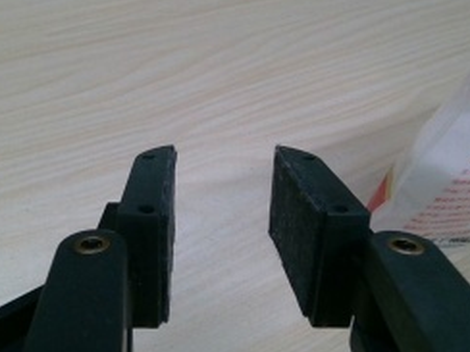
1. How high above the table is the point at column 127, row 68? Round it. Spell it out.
zero centimetres
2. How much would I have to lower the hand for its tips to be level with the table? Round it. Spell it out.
ten centimetres
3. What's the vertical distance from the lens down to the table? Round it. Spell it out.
nineteen centimetres
